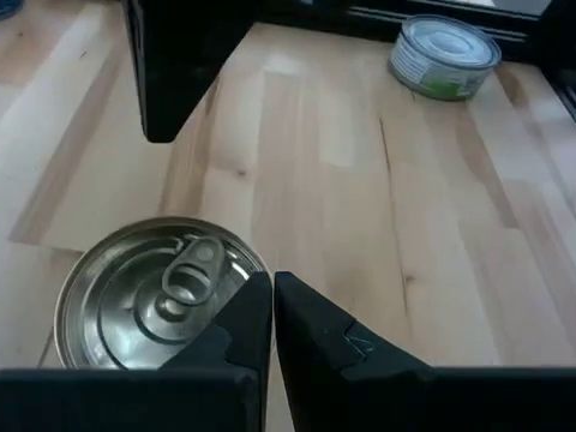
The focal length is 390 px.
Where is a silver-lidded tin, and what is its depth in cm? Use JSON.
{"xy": [445, 54], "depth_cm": 31.6}
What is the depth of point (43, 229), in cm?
21.3
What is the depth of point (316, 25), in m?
0.37
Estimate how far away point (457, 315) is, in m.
0.21
